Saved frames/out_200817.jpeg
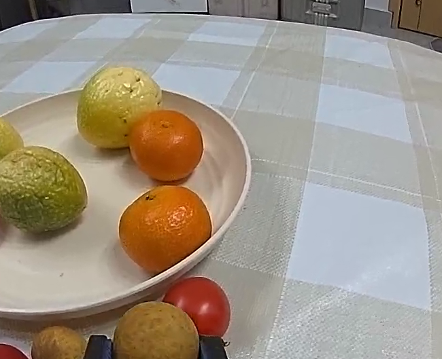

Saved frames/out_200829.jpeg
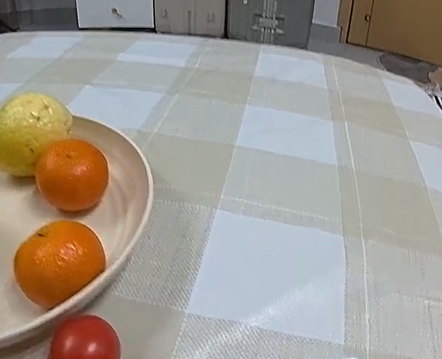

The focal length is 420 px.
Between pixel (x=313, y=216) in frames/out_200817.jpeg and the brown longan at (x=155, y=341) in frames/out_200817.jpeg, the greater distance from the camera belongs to pixel (x=313, y=216) in frames/out_200817.jpeg.
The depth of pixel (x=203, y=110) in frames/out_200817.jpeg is 313 mm.
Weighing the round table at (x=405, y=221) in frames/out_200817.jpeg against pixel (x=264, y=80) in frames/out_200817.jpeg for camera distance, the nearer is the round table at (x=405, y=221) in frames/out_200817.jpeg.
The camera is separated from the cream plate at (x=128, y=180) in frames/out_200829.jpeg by 279 mm.
